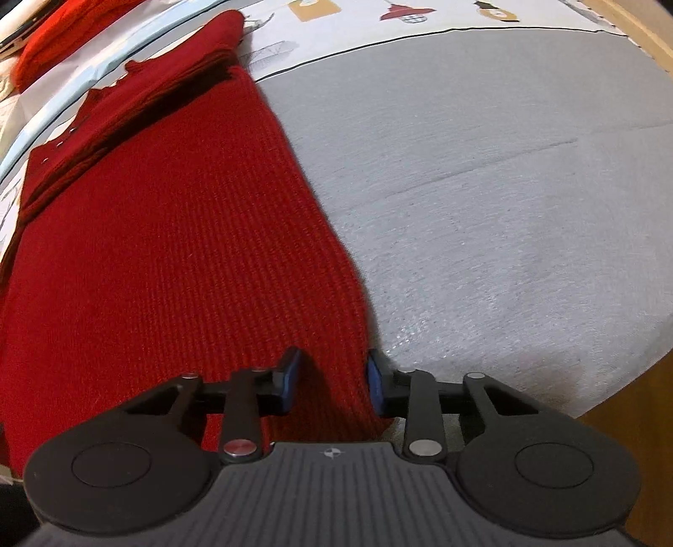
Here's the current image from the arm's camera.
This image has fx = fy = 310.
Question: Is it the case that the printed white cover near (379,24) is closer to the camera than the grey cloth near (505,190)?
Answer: Nope.

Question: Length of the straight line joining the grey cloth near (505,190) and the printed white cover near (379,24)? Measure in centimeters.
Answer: 30.1 centimeters.

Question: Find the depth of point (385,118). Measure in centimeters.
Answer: 22.7 centimeters.

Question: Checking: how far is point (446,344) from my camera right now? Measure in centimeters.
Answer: 16.0 centimeters.

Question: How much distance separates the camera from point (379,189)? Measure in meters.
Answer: 0.204 meters.

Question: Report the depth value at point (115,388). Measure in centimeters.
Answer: 15.8 centimeters.

